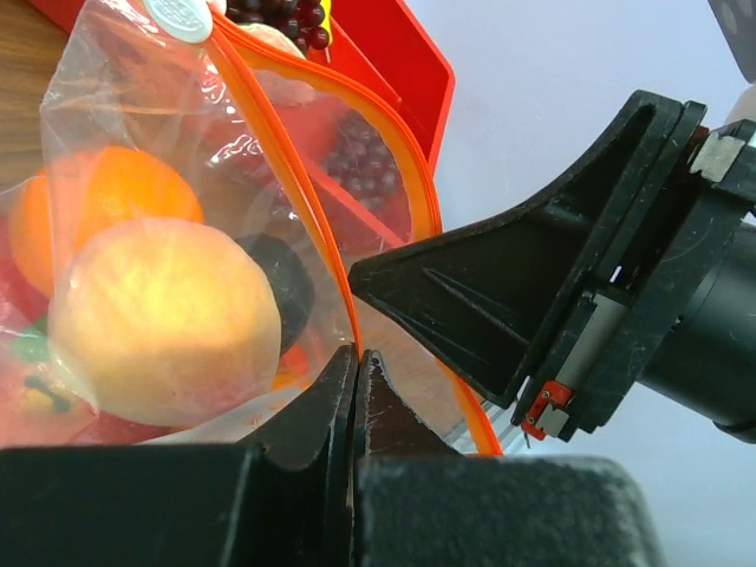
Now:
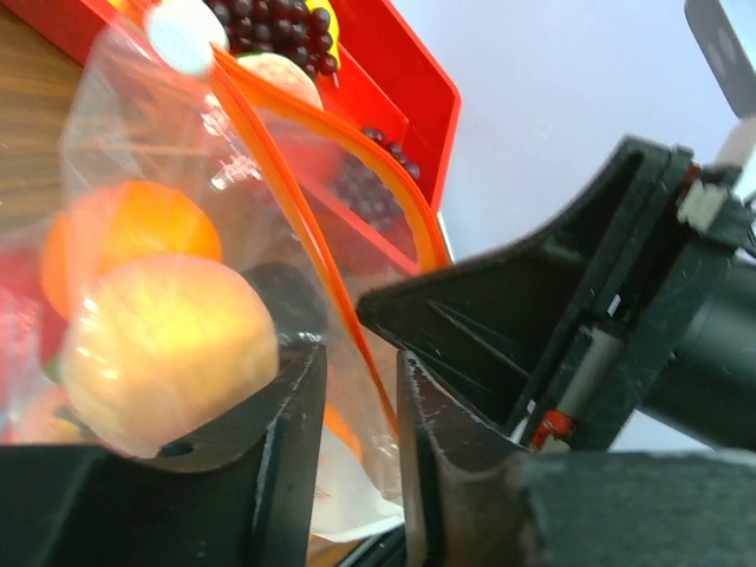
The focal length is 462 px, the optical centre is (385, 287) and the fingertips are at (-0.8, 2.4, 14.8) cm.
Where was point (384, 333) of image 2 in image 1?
[377, 303]
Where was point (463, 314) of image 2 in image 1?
[459, 282]
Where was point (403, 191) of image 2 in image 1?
[403, 151]
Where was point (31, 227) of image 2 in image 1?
[4, 192]
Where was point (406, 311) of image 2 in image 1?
[401, 280]
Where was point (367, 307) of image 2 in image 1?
[361, 277]
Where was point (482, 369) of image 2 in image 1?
[479, 338]
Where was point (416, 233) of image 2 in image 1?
[412, 199]
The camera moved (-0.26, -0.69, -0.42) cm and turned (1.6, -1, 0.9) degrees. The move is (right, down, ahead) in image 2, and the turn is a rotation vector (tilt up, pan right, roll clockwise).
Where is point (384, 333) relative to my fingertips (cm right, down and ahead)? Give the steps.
Same point in image 1: (377, 303)
Lens distortion: small
With the camera's turn undone = (377, 303) rotated by (-1.6, 1, -0.9) degrees = (385, 316)
Shift in y = 316 − 333 = -17 px
Pixels from centre = 316 − 287 = 29 px
Depth = (focal length × move down − pixels from centre × move ahead) / shift = (462 × (-0.69) − 29 × (-0.42)) / (-17) = (-318.78 − (-12.18)) / (-17) = -306.6 / (-17) = 18.0 cm
Right of the camera = (x − centre x) × depth / focal length = (384 − 385) × 18.0 / 462 = 0.0 cm
Down from the camera = (y − centre y) × depth / focal length = (333 − 287) × 18.0 / 462 = 1.8 cm
Offset = (right, down, depth) − fingertips = (0.0, 1.8, 18.0) − (-0.8, 2.4, 14.8) = (0.8, -0.6, 3.2) cm
Between the fingers? no
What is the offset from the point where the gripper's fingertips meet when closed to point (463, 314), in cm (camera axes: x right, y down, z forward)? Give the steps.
Same point in image 1: (459, 282)
Lens distortion: small
With the camera's turn undone = (459, 282) rotated by (-1.6, 1, -0.9) degrees = (467, 294)
Shift in y = 294 − 314 = -20 px
Pixels from centre = 294 − 287 = 7 px
Depth = (focal length × move down − pixels from centre × move ahead) / shift = (462 × (-0.69) − 7 × (-0.42)) / (-20) = (-318.78 − (-2.94)) / (-20) = -315.84 / (-20) = 15.8 cm
Right of the camera = (x − centre x) × depth / focal length = (463 − 385) × 15.8 / 462 = 2.7 cm
Down from the camera = (y − centre y) × depth / focal length = (314 − 287) × 15.8 / 462 = 0.9 cm
Offset = (right, down, depth) − fingertips = (2.7, 0.9, 15.8) − (-0.8, 2.4, 14.8) = (3.5, -1.5, 1.0) cm
Between the fingers? no
